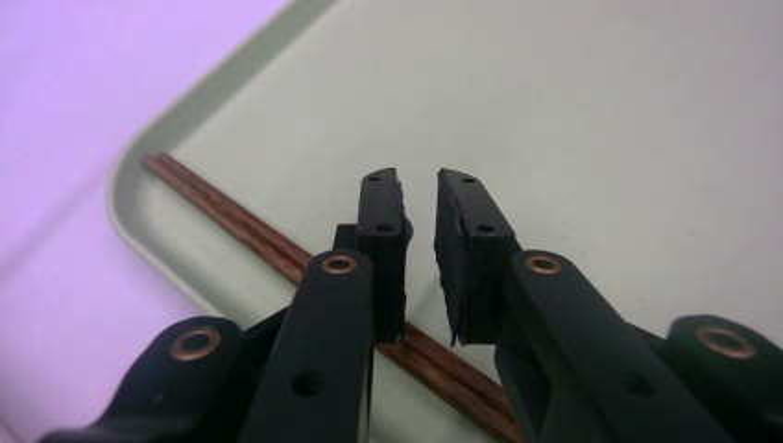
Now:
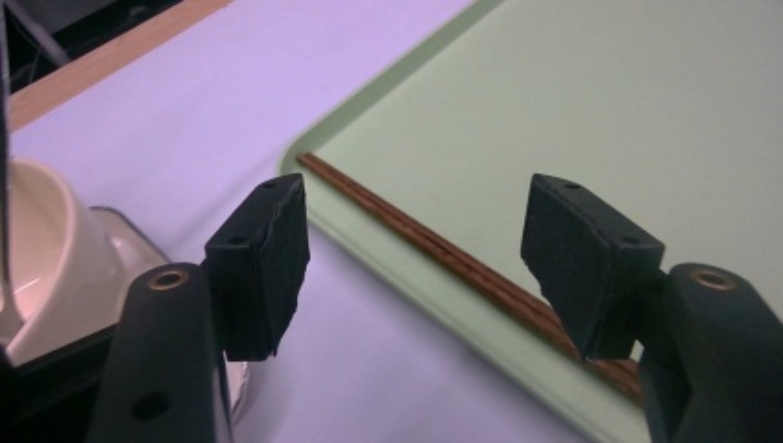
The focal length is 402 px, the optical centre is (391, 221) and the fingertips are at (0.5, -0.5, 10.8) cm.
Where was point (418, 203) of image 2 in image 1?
[318, 222]
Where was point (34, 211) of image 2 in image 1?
out of view
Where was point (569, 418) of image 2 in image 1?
out of view
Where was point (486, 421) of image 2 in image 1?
out of view
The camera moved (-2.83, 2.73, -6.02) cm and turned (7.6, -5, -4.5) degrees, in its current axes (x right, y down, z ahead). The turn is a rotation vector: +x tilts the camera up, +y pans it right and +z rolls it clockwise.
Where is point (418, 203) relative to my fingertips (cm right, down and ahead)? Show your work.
Same point in image 1: (318, 222)
Lens distortion: small
Corrected for the turn = (318, 222) rotated by (-7.6, 5, 4.5) degrees = (351, 271)
Shift in y = 271 - 203 = 68 px
Pixels from centre = 271 - 221 = 50 px
Depth = (focal length × move down - pixels from centre × move ahead) / shift = (402 × 2.73 - 50 × (-6.02)) / 68 = (1097.46 - (-301)) / 68 = 1398.46 / 68 = 20.6 cm
Right of the camera = (x - centre x) × depth / focal length = (418 - 391) × 20.6 / 402 = 1.4 cm
Down from the camera = (y - centre y) × depth / focal length = (203 - 221) × 20.6 / 402 = -0.9 cm
Offset = (right, down, depth) - fingertips = (1.4, -0.9, 20.6) - (0.5, -0.5, 10.8) = (0.9, -0.4, 9.8) cm
Between the fingers? no
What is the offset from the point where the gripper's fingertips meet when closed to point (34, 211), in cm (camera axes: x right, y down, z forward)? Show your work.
Same point in image 1: out of view, so can't triangulate
Depth ≈ 17.3 cm
Right of the camera ≈ -15.6 cm
Down from the camera ≈ -0.5 cm
Offset = (right, down, depth) - fingertips = (-15.6, -0.5, 17.3) - (0.5, -0.5, 10.8) = (-16.1, 0.0, 6.5) cm
Between the fingers? no
